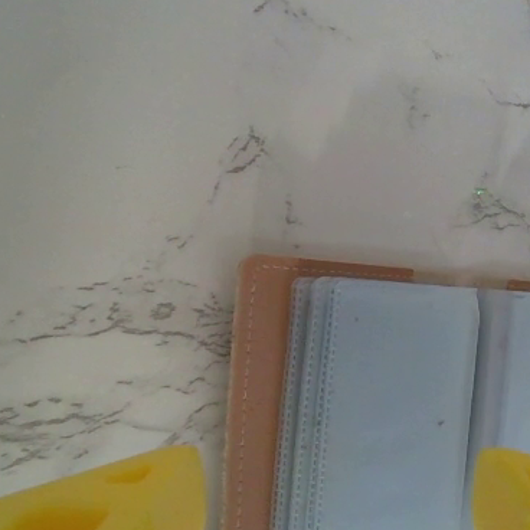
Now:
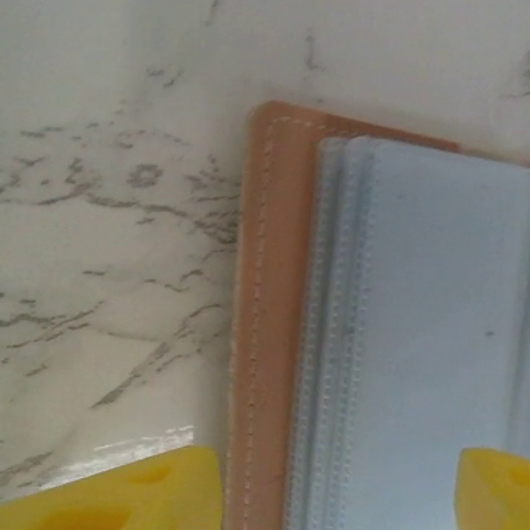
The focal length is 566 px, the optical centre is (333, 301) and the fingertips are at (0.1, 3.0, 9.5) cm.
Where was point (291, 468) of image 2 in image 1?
out of view
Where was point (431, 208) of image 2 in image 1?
[383, 326]
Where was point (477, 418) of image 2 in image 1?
[433, 495]
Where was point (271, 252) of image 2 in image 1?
[256, 364]
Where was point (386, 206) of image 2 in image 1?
[345, 327]
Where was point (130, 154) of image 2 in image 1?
[152, 297]
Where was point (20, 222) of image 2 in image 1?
[75, 349]
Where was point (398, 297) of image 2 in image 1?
[357, 396]
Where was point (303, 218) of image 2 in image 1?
[280, 338]
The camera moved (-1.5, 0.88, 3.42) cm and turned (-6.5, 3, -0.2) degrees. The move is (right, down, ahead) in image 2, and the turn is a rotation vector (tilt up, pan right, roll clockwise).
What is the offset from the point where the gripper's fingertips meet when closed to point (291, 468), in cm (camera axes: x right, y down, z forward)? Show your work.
Match in image 1: out of view, so can't triangulate
Depth ≈ 11.5 cm
Right of the camera = (x - centre x) × depth / focal length = (291 - 333) × 11.5 / 566 = -0.9 cm
Down from the camera = (y - centre y) × depth / focal length = (468 - 301) × 11.5 / 566 = 3.4 cm
From the fingertips = (right, down, depth) - fingertips = (-0.9, 3.4, 11.5) - (0.1, 3.0, 9.5) = (-1.0, 0.4, 2.0) cm
Between the fingers? maybe
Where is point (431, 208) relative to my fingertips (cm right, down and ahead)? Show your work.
Match in image 1: (383, 326)
Lens distortion: small
With the camera's turn undone = (383, 326) rotated by (6.5, -3, 0.2) degrees = (353, 262)
Parallax in x = 353 - 431 = -78 px
Pixels from centre = 353 - 333 = 20 px
Depth = (focal length × move right - pixels from centre × move ahead) / parallax = (566 × (-1.5) - 20 × 3.42) / (-78) = (-849 - 68.4) / (-78) = -917.4 / (-78) = 11.8 cm
Right of the camera = (x - centre x) × depth / focal length = (431 - 333) × 11.8 / 566 = 2.0 cm
Down from the camera = (y - centre y) × depth / focal length = (208 - 301) × 11.8 / 566 = -1.9 cm
From the fingertips = (right, down, depth) - fingertips = (2.0, -1.9, 11.8) - (0.1, 3.0, 9.5) = (1.9, -4.9, 2.3) cm
Between the fingers? no
